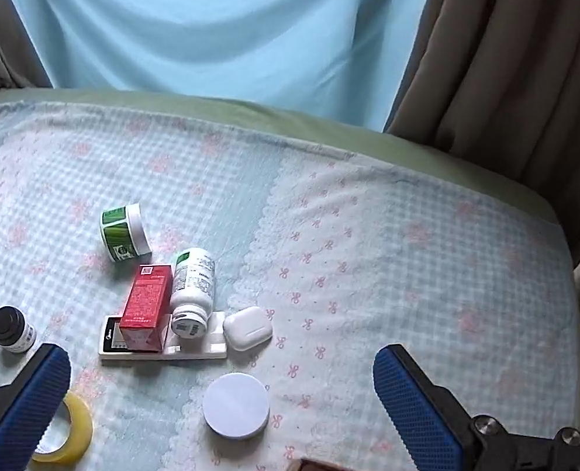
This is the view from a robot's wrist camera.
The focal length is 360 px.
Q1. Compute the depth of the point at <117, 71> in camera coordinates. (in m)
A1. 0.914

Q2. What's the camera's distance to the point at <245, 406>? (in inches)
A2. 13.0

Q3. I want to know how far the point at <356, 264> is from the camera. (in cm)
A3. 48.6

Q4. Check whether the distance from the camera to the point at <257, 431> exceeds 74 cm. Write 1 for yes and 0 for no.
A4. 0

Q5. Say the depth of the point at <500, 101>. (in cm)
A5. 57.4

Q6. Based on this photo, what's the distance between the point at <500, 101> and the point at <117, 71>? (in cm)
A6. 101.4

